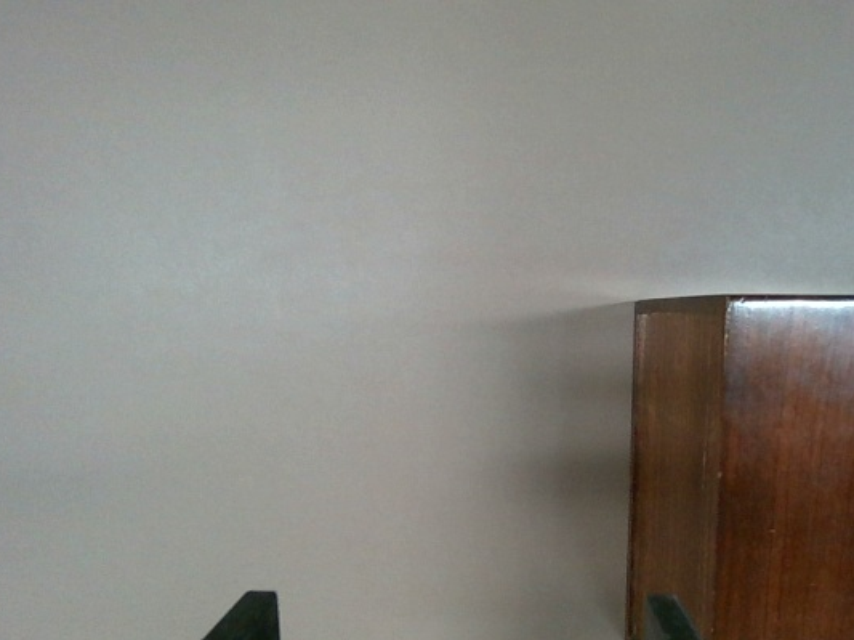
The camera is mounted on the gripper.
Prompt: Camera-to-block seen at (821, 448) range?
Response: 15.6 in

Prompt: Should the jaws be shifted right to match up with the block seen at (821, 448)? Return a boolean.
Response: True

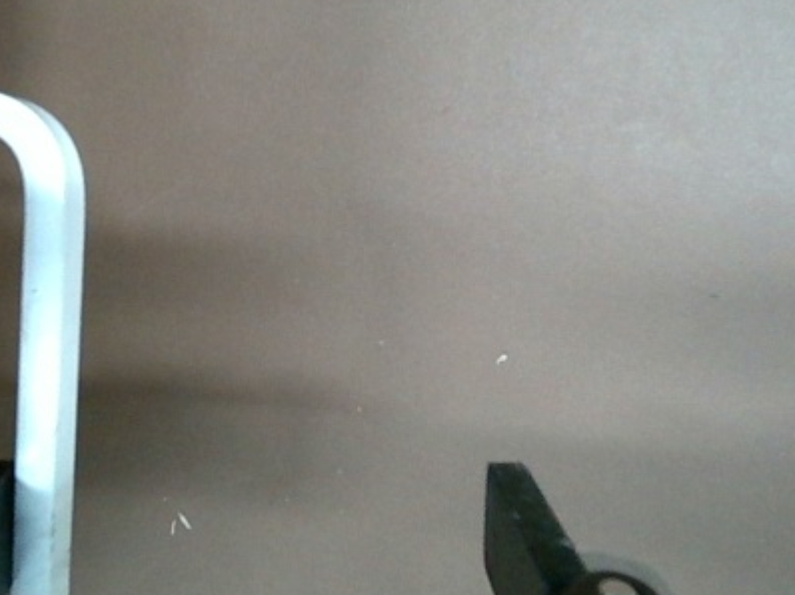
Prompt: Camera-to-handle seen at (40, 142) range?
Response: 5.5 in

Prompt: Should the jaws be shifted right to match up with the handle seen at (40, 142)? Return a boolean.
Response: False

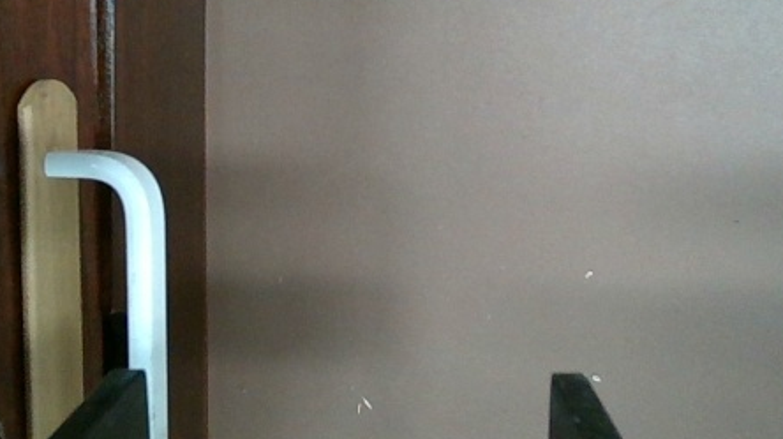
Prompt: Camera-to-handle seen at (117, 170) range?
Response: 7.7 in

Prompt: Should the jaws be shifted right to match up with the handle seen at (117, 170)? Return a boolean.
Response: False

